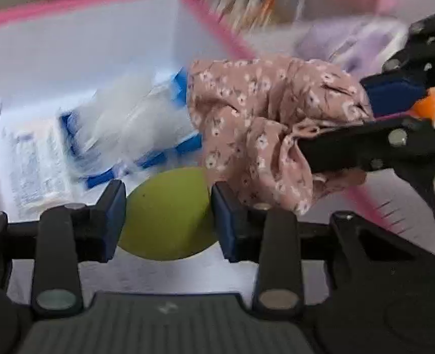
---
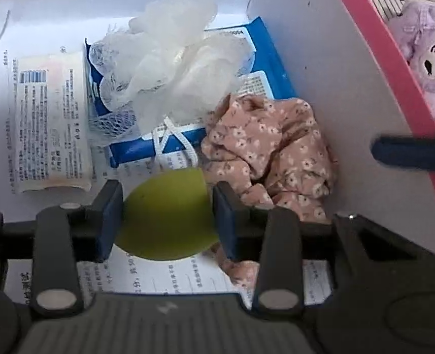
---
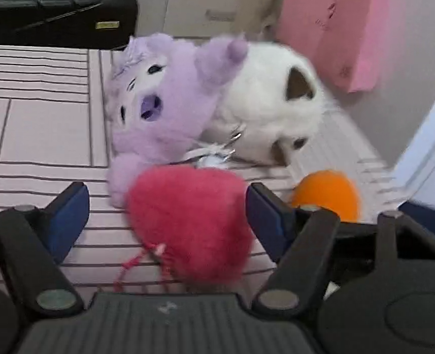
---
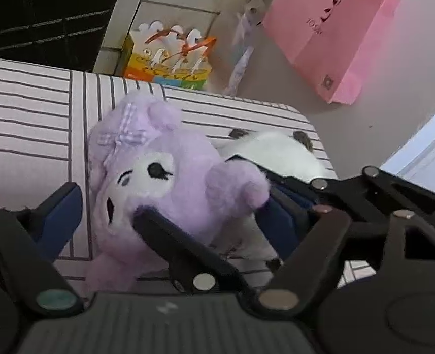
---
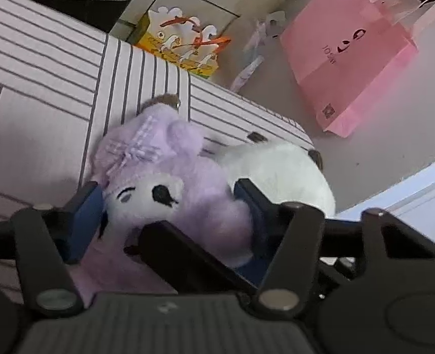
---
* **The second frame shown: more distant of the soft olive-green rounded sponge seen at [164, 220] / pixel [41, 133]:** Pixel [41, 133]
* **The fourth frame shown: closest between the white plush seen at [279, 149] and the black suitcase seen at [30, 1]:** The white plush
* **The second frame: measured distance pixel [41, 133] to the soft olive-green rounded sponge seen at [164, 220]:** 3.5 inches
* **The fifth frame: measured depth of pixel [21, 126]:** 7.0 inches
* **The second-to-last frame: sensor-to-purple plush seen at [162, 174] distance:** 6.5 inches
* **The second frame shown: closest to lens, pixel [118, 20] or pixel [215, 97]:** Pixel [215, 97]
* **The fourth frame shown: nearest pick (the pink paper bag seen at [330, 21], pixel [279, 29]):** The pink paper bag seen at [330, 21]
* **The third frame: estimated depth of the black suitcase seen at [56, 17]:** 25.4 inches
